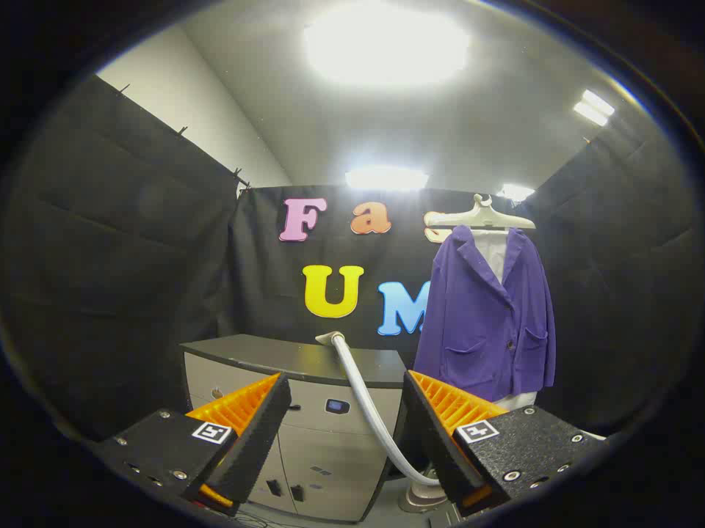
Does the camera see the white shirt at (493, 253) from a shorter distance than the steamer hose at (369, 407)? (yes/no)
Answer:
no
